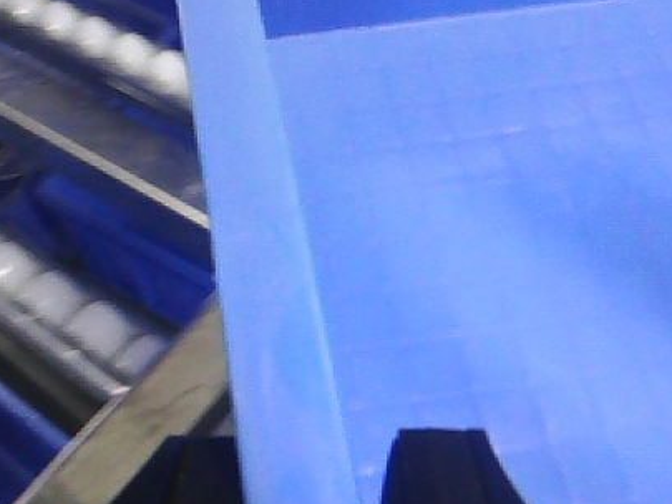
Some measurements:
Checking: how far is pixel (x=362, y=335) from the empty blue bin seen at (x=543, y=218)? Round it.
8 cm.
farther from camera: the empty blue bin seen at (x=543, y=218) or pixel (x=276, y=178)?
The empty blue bin seen at (x=543, y=218).
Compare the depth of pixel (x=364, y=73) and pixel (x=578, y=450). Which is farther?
Pixel (x=364, y=73).
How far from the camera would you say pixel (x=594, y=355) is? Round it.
29 cm.
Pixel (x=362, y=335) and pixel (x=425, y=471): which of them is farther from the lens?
Pixel (x=362, y=335).
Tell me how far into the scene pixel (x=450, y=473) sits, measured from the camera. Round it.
10 cm.
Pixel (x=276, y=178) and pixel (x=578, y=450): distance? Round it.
18 cm.
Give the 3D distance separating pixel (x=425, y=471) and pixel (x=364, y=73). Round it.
27 cm.
